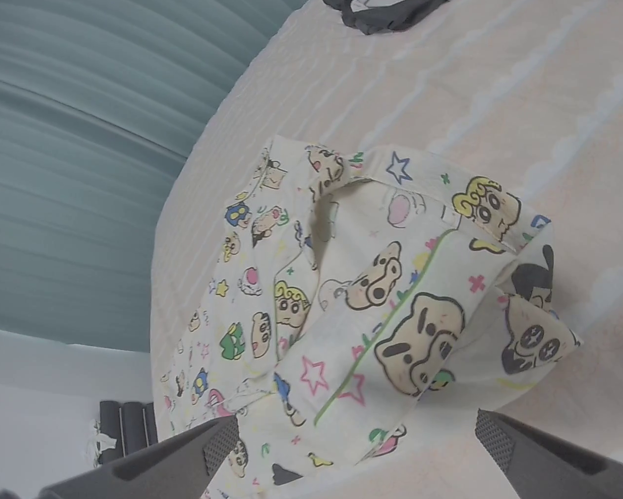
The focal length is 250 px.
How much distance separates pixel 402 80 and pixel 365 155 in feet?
0.422

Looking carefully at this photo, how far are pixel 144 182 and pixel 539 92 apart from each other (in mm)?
1667

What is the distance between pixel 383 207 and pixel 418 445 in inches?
6.83

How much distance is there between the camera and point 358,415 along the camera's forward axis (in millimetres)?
124

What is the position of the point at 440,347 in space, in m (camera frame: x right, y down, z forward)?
(0.055, 0.041, 0.095)

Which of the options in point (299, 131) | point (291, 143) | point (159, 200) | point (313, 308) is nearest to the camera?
point (313, 308)

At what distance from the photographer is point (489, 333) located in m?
0.085

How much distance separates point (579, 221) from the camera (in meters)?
0.096

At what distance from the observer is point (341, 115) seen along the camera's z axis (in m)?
0.305

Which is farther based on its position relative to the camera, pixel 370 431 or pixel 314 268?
pixel 314 268

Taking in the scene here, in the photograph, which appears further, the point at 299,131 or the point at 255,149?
the point at 255,149

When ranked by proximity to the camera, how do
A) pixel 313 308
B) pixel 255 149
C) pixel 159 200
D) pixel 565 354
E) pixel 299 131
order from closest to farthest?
1. pixel 565 354
2. pixel 313 308
3. pixel 299 131
4. pixel 255 149
5. pixel 159 200

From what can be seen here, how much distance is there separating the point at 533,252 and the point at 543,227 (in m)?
0.013

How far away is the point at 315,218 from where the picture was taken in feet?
0.717

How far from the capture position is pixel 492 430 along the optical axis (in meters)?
0.059

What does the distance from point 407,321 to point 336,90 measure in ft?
1.138

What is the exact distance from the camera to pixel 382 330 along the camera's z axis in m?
0.121

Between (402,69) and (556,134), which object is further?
(402,69)

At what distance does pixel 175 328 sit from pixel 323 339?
500 millimetres

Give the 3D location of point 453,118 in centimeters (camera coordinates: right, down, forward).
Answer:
(11.3, -11.3, 18.3)

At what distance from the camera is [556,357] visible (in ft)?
0.237

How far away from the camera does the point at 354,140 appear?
0.872 ft

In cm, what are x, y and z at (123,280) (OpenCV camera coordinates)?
(-133.5, 16.9, 160.7)
